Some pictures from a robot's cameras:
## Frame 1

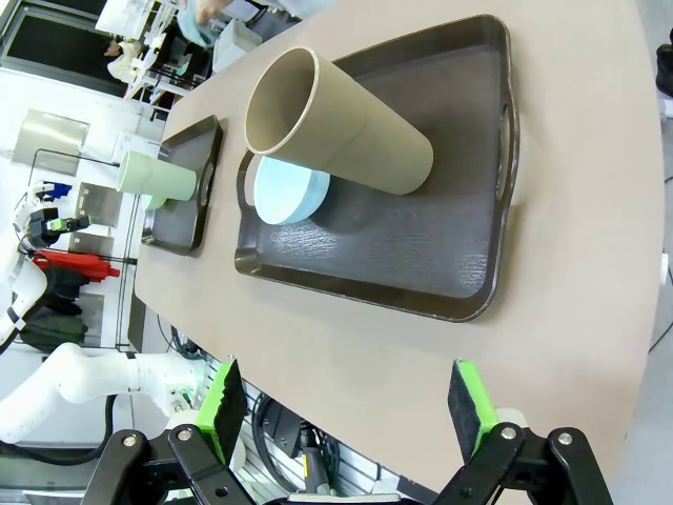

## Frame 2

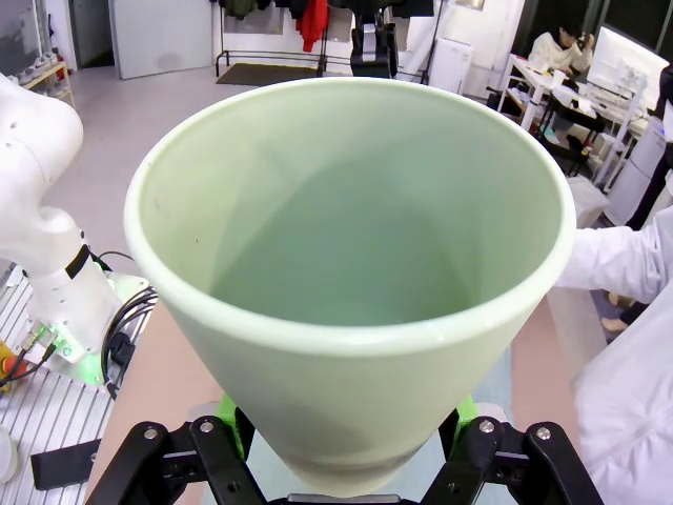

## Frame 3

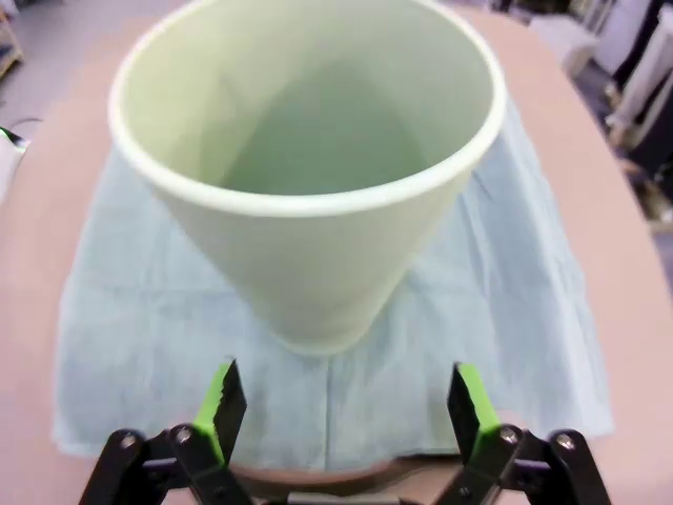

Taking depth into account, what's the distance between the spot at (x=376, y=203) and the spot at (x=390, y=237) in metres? 0.017 m.
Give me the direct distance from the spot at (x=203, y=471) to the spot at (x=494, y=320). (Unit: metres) 0.180 m.
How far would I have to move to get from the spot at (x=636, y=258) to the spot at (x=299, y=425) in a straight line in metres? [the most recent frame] 0.284 m.
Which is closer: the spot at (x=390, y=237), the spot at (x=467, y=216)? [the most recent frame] The spot at (x=390, y=237).
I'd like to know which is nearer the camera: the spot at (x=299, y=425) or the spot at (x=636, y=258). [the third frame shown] The spot at (x=299, y=425).
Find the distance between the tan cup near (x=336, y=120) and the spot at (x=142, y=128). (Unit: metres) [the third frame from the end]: 4.620 m.
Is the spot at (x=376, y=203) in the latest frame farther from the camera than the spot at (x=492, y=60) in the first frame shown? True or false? False.
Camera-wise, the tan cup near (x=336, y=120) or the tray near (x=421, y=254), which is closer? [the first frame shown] The tan cup.
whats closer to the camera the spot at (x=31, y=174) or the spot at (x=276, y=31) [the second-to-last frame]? The spot at (x=31, y=174).
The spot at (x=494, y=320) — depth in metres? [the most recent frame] 0.208 m.
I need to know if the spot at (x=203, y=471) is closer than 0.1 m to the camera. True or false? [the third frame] True.
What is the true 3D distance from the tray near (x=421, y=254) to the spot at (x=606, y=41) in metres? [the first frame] 0.267 m.
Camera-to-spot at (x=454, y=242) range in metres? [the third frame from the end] 0.324 m.
